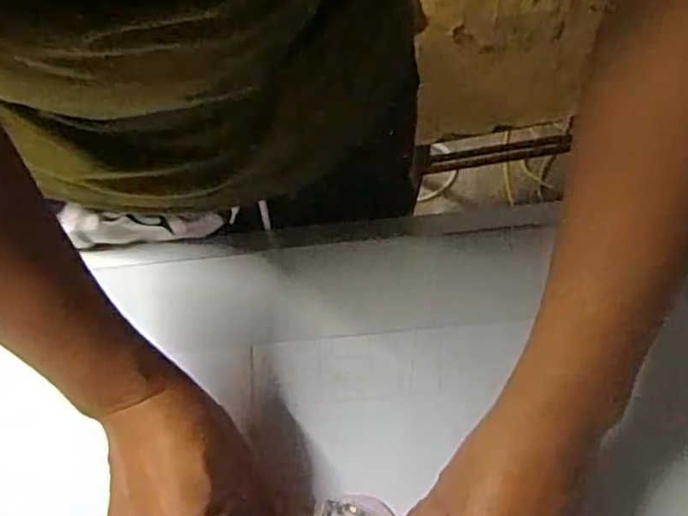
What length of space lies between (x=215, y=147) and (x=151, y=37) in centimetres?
11.6

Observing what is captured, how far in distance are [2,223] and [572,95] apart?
877 mm

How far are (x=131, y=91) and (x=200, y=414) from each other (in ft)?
0.571

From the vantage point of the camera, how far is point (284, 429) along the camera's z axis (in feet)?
1.438

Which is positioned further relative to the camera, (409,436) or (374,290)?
(374,290)

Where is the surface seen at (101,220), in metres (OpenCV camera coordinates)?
(-0.175, -0.025, 0.489)

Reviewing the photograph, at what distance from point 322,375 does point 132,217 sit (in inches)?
7.13

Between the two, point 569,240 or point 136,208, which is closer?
point 569,240

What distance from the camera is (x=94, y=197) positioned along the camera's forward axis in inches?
18.19

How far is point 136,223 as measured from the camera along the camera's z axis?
498mm

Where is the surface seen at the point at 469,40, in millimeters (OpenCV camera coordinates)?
(174, -297, 947)

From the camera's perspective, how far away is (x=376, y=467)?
423 mm

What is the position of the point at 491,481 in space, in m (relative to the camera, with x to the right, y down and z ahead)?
(0.076, 0.114, 0.327)

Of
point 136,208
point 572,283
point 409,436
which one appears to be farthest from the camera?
point 136,208

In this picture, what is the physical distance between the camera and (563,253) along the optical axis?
0.332 meters

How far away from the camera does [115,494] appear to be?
14.59 inches

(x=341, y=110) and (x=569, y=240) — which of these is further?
(x=341, y=110)

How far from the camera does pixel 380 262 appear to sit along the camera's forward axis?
0.493 meters

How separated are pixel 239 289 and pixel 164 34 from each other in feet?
0.690

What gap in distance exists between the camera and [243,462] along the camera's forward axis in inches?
14.98

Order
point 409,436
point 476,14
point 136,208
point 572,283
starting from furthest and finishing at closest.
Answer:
point 476,14, point 136,208, point 409,436, point 572,283

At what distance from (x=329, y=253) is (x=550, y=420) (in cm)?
22.6

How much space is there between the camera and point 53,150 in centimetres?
42.7
